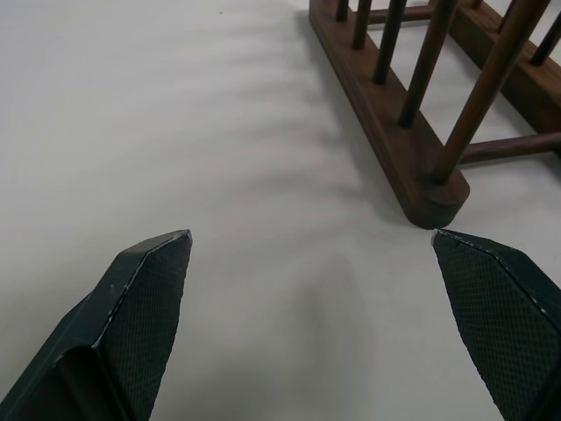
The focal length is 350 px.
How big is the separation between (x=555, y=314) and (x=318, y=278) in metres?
0.09

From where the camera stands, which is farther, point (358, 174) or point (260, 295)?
point (358, 174)

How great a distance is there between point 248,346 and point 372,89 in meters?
0.15

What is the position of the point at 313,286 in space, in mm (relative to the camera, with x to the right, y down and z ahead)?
(13, 29, 136)

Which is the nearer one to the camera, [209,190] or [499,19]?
[209,190]

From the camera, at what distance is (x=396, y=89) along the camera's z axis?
188 mm

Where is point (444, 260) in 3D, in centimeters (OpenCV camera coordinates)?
(4.5, 1.3, 9.5)

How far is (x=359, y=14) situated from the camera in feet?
0.66

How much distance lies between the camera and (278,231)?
152mm

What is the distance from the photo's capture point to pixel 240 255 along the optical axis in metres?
0.14

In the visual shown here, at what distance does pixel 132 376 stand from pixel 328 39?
231mm

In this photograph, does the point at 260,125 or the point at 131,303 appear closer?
the point at 131,303

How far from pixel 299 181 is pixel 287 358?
0.276ft

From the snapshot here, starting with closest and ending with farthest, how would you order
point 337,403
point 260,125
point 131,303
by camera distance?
point 131,303 → point 337,403 → point 260,125

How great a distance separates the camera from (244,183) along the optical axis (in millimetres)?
169

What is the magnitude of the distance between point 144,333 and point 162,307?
0.033 ft

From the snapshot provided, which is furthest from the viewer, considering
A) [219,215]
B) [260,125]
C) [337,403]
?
[260,125]

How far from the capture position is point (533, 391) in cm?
6.3

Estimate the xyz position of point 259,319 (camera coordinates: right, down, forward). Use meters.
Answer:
(-0.008, 0.040, 0.127)

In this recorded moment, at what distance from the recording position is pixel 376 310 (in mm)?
129

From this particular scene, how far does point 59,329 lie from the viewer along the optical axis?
0.06 metres

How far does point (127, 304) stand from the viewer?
0.06 m

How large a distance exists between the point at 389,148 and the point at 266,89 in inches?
3.81
